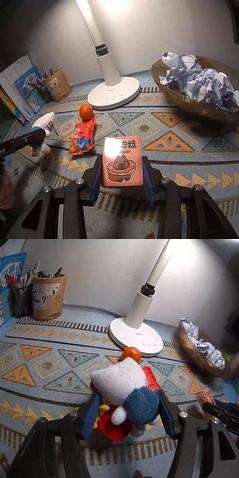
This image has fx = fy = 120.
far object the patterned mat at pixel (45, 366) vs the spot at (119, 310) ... the spot at (119, 310)
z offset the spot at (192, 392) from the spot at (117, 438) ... 143 millimetres
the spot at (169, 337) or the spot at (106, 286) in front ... the spot at (106, 286)
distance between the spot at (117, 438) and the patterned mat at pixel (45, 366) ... 168 millimetres
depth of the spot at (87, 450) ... 111 millimetres
